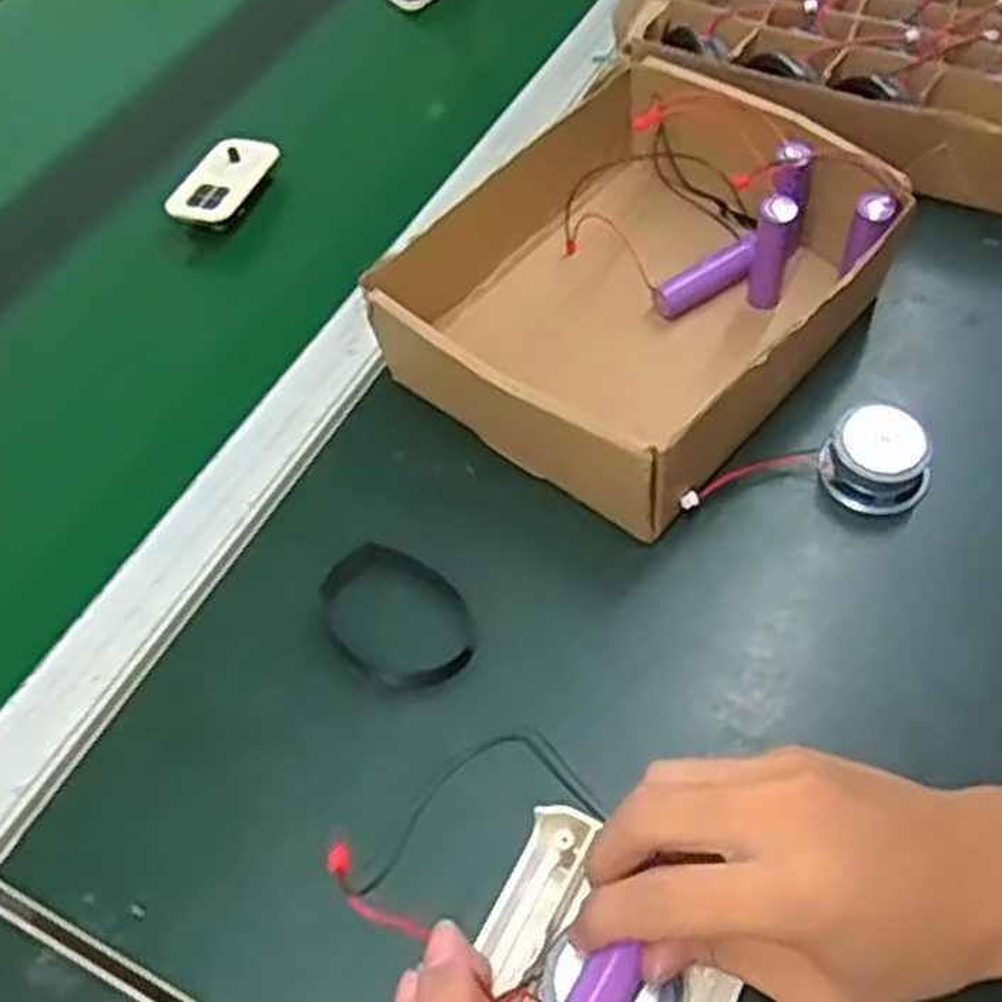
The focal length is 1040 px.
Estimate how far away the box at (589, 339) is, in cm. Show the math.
Endpoints: (792, 111), (485, 446)
Physical size ≈ 23.1 cm
Apparent size = sqrt((792 - 485)^2 + (446 - 111)^2) = 454 px
Distance = focal length * physical size / apparent size = 1040 * 23.1 / 454 = 52.9 cm
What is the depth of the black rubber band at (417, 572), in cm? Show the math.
Endpoints: (320, 615), (472, 616)
Physical size ≈ 6.5 cm
Apparent size = sqrt((472 - 320)^2 + (616 - 615)^2) = 152 px
Distance = focal length * physical size / apparent size = 1040 * 6.5 / 152 = 44.5 cm
